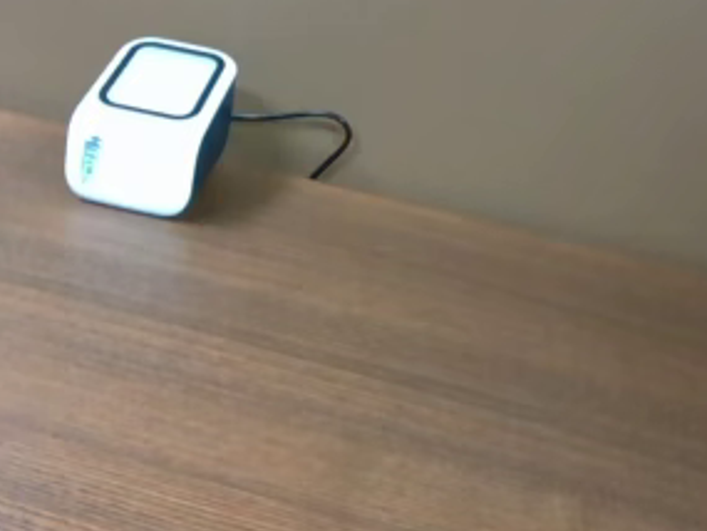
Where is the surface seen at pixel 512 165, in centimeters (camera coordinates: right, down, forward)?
(12.7, -8.0, 63.4)

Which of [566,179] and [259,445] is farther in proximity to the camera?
[566,179]

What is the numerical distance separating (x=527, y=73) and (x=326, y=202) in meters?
0.181

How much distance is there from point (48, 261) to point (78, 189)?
83 mm

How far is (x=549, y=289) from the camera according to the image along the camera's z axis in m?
0.553

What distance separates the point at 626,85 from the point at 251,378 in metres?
0.362

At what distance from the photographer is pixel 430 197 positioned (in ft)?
2.166

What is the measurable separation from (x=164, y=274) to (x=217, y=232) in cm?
6.5

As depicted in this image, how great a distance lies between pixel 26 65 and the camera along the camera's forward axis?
2.199ft

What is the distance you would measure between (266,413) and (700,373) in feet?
0.893

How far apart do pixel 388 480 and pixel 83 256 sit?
0.241 meters

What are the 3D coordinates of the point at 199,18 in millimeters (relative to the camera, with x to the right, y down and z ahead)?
(-121, -195, 624)

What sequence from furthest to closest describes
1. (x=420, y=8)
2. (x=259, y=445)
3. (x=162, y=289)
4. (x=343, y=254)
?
1. (x=420, y=8)
2. (x=343, y=254)
3. (x=162, y=289)
4. (x=259, y=445)

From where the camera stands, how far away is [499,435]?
0.412 metres

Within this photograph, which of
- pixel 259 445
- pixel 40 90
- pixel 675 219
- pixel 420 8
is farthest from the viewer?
pixel 40 90

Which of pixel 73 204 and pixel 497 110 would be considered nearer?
pixel 73 204

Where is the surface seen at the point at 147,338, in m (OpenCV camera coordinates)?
(-0.109, 0.038, 0.433)

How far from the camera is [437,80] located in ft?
2.009

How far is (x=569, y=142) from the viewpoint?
616 millimetres

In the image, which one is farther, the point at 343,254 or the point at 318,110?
the point at 318,110

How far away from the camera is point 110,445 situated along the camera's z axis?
0.362 m

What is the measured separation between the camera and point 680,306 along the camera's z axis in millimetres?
562

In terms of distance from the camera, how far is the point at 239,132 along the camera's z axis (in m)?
0.664
